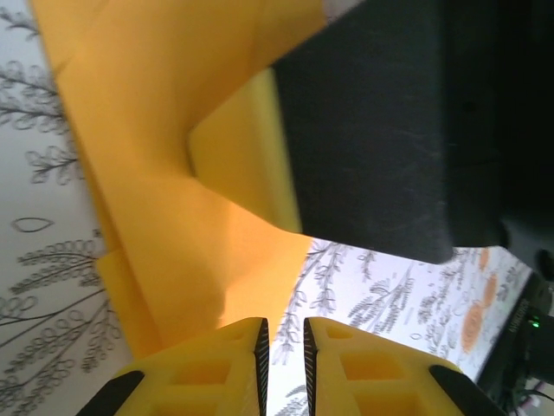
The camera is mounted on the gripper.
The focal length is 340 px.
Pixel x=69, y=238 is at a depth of eight centimetres.
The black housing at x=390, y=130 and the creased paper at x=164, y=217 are six centimetres apart.
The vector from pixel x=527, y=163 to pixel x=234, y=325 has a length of seven centimetres.
